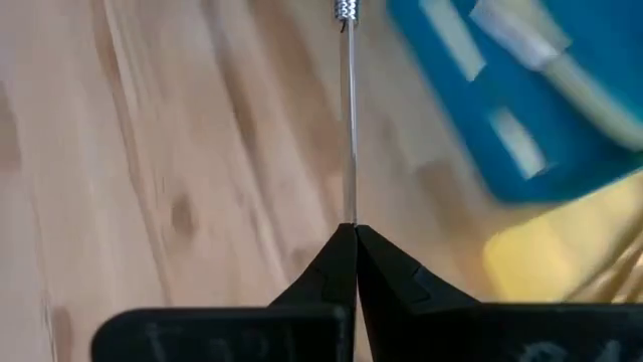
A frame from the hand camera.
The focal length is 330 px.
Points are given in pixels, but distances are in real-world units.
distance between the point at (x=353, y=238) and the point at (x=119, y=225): 25 centimeters
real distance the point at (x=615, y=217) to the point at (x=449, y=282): 16 centimeters
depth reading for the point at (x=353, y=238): 9 centimeters
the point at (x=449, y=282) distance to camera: 26 centimeters
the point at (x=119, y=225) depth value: 26 centimeters
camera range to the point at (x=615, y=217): 28 centimeters
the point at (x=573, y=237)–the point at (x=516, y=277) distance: 6 centimeters
